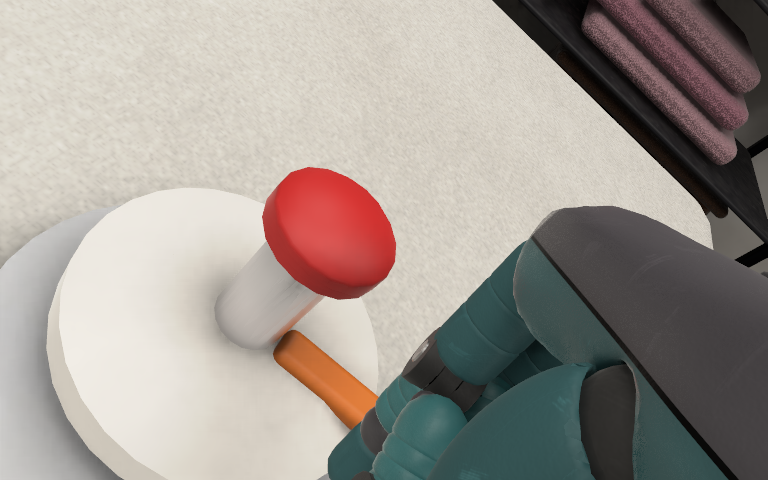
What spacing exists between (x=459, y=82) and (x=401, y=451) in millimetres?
505

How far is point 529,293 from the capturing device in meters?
0.113

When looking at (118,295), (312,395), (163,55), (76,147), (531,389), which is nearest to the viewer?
(531,389)

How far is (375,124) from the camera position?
46.5 cm

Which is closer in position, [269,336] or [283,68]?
[269,336]

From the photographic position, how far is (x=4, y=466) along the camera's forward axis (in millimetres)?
192

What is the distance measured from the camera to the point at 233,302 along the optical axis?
204 millimetres

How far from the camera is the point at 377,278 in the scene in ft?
0.589

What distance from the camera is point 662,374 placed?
72 millimetres

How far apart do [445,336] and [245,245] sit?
0.118 meters

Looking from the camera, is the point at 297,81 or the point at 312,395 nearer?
the point at 312,395

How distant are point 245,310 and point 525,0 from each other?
65.84 inches

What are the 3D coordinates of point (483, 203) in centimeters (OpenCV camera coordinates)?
(7.9, -2.9, 49.6)

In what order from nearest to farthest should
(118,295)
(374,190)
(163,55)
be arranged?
(118,295) → (163,55) → (374,190)

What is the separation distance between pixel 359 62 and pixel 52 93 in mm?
251

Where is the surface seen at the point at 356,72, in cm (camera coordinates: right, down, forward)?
(-2.2, -13.1, 49.0)

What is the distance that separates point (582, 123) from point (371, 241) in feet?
2.007

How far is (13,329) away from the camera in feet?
0.695

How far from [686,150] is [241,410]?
1869mm

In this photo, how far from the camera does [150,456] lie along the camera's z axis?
0.593ft

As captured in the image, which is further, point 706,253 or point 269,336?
point 269,336

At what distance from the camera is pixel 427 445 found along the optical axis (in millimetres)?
128

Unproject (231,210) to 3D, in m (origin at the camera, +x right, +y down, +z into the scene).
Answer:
(-0.060, -0.012, 0.246)
